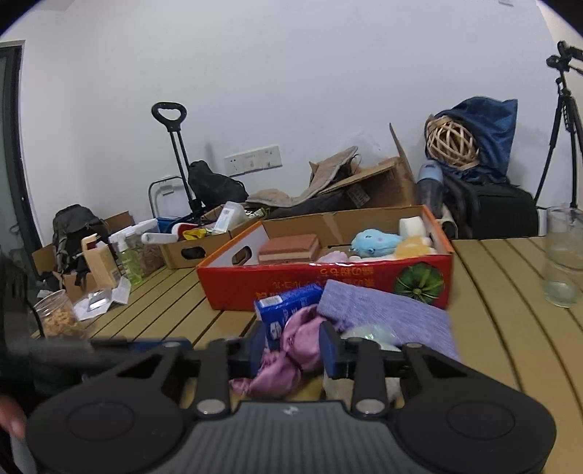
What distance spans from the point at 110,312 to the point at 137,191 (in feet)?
3.67

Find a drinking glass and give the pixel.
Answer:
(563, 255)

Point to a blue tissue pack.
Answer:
(288,310)

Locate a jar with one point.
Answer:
(58,317)

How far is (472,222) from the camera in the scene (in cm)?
42.3

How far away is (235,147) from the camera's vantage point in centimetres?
108.2

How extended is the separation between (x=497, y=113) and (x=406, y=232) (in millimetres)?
653

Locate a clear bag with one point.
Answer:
(368, 334)

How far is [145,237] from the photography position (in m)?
0.53

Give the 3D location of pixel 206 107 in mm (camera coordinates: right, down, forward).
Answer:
(-389, -696, 1031)

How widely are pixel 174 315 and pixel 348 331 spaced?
0.30 m

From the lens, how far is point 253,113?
1.00 meters

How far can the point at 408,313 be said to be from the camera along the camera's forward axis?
0.719 ft

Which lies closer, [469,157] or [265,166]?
[469,157]

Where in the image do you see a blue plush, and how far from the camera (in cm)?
(375, 243), 41.3 cm

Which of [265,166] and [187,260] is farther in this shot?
[265,166]

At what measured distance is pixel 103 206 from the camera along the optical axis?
1.43 meters

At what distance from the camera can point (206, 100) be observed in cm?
101.5

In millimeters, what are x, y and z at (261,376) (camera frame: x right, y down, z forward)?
(-26, 92, 206)

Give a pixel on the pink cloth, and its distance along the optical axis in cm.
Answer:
[295,343], 22.1 cm

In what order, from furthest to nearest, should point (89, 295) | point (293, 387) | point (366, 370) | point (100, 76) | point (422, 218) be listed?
point (100, 76) > point (89, 295) > point (422, 218) > point (293, 387) > point (366, 370)

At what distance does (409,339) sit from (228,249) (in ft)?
1.06

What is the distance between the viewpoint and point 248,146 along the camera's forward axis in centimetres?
106.2
